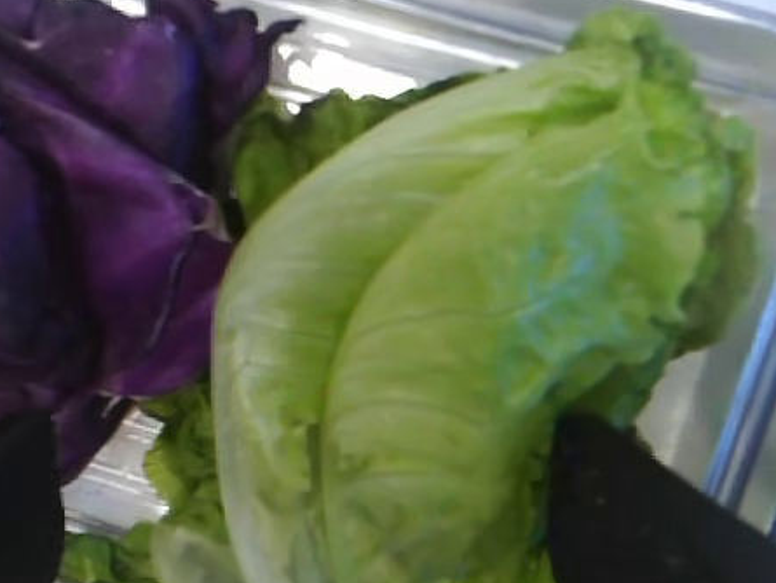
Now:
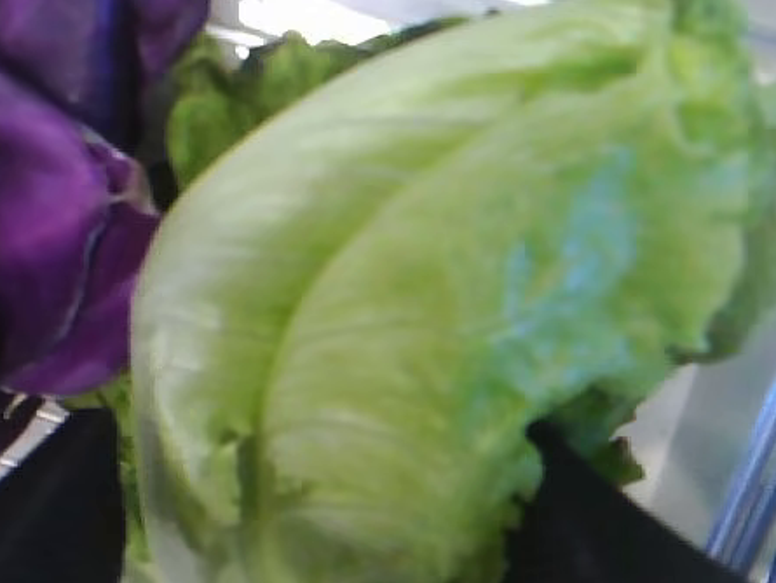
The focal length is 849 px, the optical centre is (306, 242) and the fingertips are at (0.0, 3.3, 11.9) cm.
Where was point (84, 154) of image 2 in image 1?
[171, 193]
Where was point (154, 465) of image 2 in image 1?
[234, 448]
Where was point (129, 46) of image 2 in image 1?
[206, 105]
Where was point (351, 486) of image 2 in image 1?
[405, 453]
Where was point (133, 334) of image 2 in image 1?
[215, 338]
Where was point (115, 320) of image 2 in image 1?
[196, 330]
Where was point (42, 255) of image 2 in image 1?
[137, 276]
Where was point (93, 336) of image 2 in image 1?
[177, 344]
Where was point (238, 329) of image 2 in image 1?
[304, 330]
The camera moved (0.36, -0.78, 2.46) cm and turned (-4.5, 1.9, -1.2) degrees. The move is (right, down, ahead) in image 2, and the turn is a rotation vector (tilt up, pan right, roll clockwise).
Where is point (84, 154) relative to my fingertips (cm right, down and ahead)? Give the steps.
Same point in image 1: (171, 193)
Lens distortion: small
Without the rotation = (171, 193) rotated by (4.5, -1.9, 1.2) degrees = (143, 122)
Parallax in x = 143 - 84 = 59 px
Pixels from centre = 143 - 306 = -163 px
Depth = (focal length * move right - pixels from centre * move ahead) / parallax = (849 * 0.36 - (-163) * 2.46) / 59 = (305.64 - (-400.98)) / 59 = 706.62 / 59 = 12.0 cm
Right of the camera = (x - centre x) * depth / focal length = (84 - 306) * 12.0 / 849 = -3.1 cm
Down from the camera = (y - centre y) * depth / focal length = (154 - 242) * 12.0 / 849 = -1.2 cm
Offset = (right, down, depth) - fingertips = (-3.1, -1.2, 12.0) - (0.0, 3.3, 11.9) = (-3.1, -4.5, 0.1) cm
If I closed now, would that point be between the fingertips? no
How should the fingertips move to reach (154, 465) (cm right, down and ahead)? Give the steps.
Same point in image 1: (234, 448)
Lens distortion: small
Without the rotation = (234, 448) rotated by (4.5, -1.9, 1.2) degrees = (203, 377)
Parallax in y = 377 - 465 = -88 px
Pixels from centre = 377 - 242 = 135 px
Depth = (focal length * move down - pixels from centre * move ahead) / parallax = (849 * (-0.78) - 135 * 2.46) / (-88) = (-662.22 - 332.1) / (-88) = -994.32 / (-88) = 11.3 cm
Right of the camera = (x - centre x) * depth / focal length = (154 - 306) * 11.3 / 849 = -2.0 cm
Down from the camera = (y - centre y) * depth / focal length = (465 - 242) * 11.3 / 849 = 3.0 cm
Offset = (right, down, depth) - fingertips = (-2.0, 3.0, 11.3) - (0.0, 3.3, 11.9) = (-2.0, -0.3, -0.6) cm
If I closed now, would that point be between the fingertips? maybe
